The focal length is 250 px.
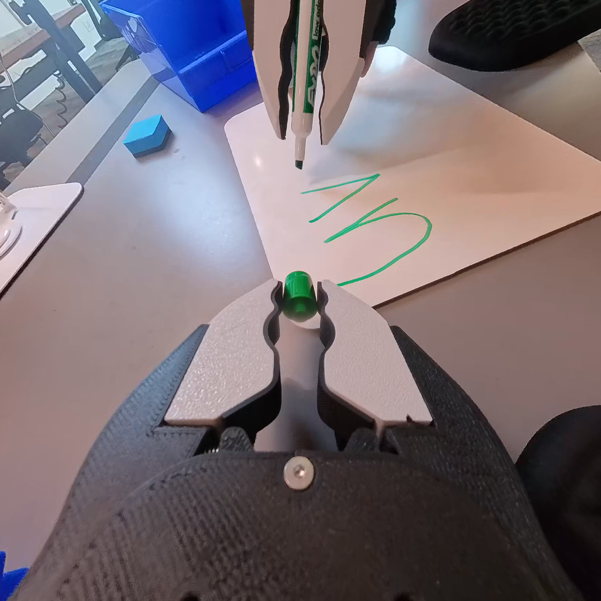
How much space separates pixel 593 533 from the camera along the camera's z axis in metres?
0.086

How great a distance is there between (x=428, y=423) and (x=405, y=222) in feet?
0.515

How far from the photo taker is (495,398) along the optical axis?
124 mm

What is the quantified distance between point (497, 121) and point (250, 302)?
10.14 inches

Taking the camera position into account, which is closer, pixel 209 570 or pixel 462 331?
pixel 209 570

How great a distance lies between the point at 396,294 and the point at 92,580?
0.527 ft

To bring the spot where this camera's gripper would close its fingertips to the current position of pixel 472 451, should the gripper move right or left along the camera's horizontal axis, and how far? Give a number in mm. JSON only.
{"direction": "right", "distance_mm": 40}

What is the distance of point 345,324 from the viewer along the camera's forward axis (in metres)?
0.096

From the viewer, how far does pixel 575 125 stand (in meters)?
0.188

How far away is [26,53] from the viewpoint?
1253 mm

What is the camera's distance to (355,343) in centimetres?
8.7

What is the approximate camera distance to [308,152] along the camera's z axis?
0.831 ft

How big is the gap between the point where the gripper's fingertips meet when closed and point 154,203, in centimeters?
23.4

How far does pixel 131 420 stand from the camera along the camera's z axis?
2.46 inches

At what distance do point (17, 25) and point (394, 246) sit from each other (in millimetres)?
6090

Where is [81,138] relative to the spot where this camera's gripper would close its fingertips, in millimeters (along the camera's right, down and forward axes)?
(-378, -270, 291)

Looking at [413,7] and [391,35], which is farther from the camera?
[413,7]

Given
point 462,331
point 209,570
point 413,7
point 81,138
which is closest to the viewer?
point 209,570

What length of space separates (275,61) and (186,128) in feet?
0.773

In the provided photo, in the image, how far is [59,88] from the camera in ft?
9.555

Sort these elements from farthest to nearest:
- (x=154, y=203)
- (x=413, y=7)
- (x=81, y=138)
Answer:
1. (x=81, y=138)
2. (x=413, y=7)
3. (x=154, y=203)

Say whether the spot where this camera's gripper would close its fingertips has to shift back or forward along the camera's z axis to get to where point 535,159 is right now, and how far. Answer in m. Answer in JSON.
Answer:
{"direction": "forward", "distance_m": 0.038}

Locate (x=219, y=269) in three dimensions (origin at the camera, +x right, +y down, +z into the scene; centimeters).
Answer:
(-6.7, -2.6, 21.0)

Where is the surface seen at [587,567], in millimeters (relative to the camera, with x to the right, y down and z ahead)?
(94, 87, 83)

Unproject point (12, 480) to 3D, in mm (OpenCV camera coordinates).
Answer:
(-190, 119, 166)

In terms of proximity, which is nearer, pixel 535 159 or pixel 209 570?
pixel 209 570
